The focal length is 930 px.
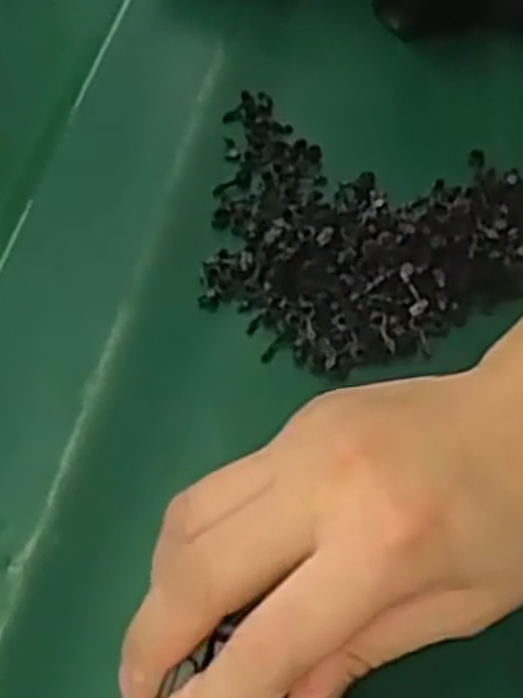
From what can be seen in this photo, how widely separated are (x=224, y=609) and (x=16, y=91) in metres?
0.298

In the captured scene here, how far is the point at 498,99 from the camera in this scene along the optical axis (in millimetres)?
503

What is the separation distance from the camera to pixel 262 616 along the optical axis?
0.687 ft

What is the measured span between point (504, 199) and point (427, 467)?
8.01 inches

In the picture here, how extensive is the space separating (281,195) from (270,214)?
0.016 metres

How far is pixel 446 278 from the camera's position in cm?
35.8

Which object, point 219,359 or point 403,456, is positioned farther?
point 219,359

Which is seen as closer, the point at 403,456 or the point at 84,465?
the point at 403,456

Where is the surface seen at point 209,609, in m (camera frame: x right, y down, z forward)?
(-0.013, 0.063, 0.222)

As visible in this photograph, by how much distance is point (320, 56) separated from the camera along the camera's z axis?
48.0 centimetres

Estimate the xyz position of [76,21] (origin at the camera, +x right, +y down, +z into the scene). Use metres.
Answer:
(-0.090, -0.159, 0.464)

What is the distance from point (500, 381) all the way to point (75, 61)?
295 mm

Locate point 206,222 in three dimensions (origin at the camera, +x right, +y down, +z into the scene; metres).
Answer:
(-0.022, -0.049, 0.373)

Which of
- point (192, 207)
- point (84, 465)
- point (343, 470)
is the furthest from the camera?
point (192, 207)

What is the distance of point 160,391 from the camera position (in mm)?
327

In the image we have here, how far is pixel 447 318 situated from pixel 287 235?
0.068 m

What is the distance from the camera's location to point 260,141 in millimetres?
398

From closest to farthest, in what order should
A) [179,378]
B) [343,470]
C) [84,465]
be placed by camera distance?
1. [343,470]
2. [84,465]
3. [179,378]

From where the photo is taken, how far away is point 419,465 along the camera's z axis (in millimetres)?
215

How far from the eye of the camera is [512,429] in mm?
229

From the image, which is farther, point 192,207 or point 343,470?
point 192,207

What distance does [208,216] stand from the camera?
1.229ft
